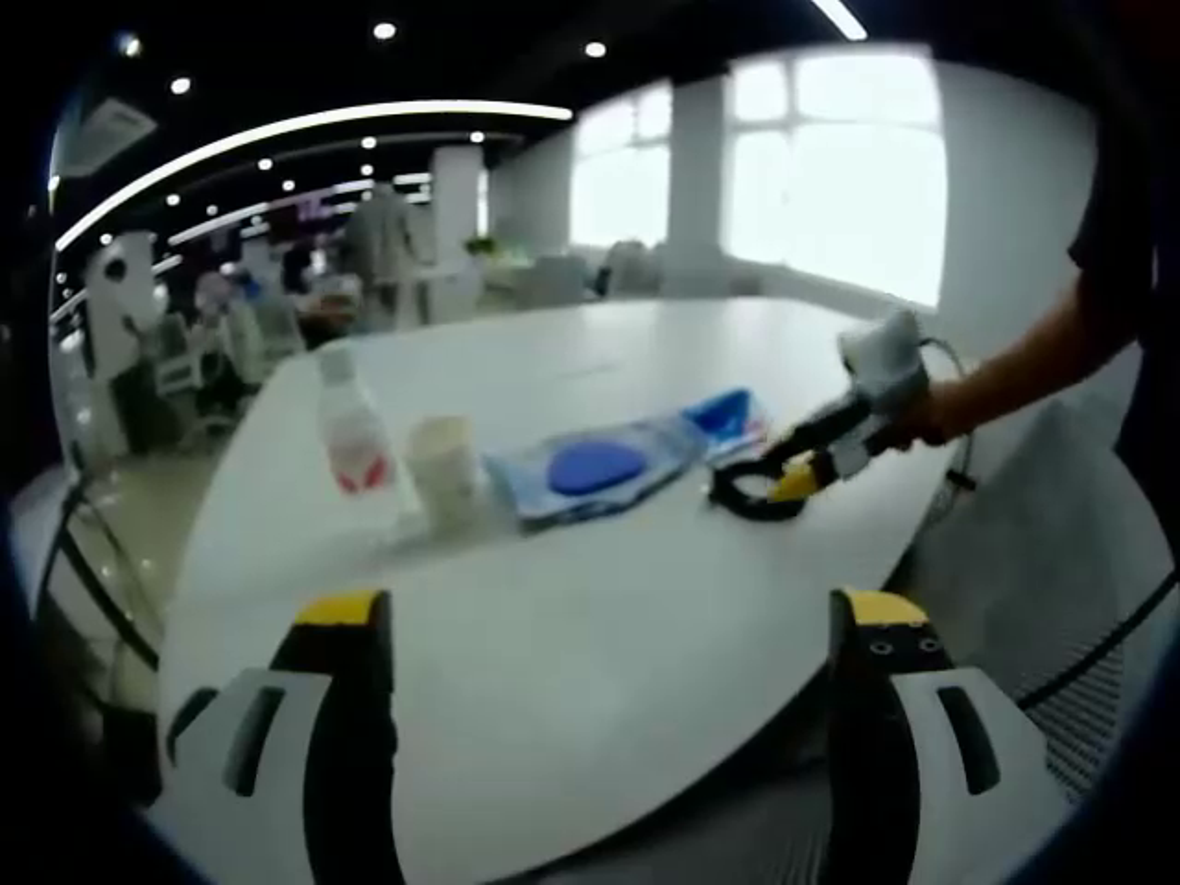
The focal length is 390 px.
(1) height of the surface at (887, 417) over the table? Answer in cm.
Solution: about 12.6 cm
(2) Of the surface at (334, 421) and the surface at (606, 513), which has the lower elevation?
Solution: the surface at (606, 513)
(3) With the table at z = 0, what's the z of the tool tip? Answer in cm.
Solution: about 13.1 cm
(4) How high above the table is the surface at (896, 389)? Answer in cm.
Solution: about 15.2 cm
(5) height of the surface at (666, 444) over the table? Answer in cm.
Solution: about 1.5 cm
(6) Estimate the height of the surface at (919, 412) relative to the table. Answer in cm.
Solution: about 13.6 cm
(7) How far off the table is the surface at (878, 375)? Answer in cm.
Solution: about 15.8 cm
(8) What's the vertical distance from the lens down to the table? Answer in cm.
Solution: about 23.4 cm
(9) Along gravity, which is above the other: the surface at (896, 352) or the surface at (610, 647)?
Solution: the surface at (896, 352)
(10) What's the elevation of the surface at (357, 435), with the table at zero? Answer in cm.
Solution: about 10.8 cm
